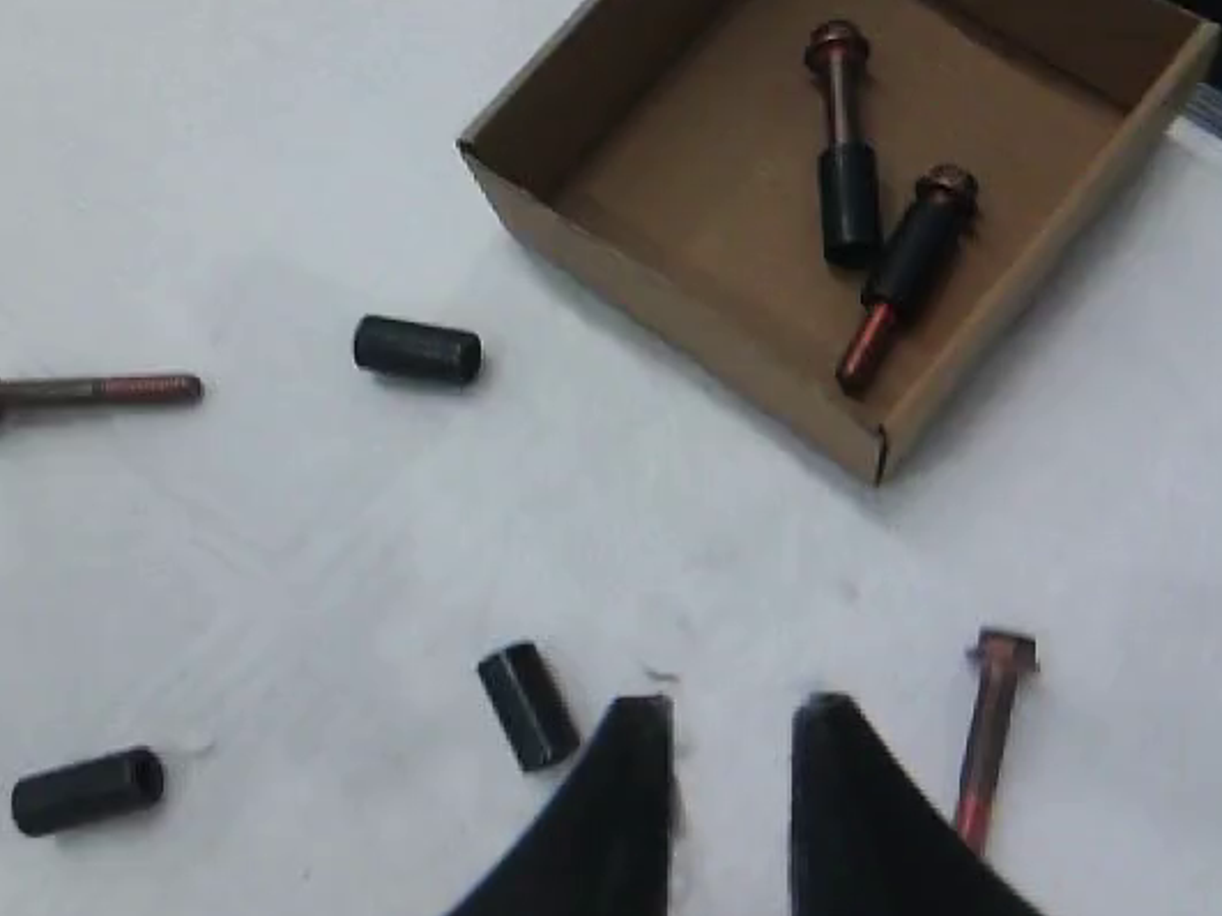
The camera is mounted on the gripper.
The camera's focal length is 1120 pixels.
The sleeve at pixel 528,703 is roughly 1.7cm across.
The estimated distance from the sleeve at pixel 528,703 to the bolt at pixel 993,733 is 12.0cm.
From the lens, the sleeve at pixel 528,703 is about 29.3cm away.
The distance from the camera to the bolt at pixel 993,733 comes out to 29.0cm.
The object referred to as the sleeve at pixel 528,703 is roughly 3.4cm long.
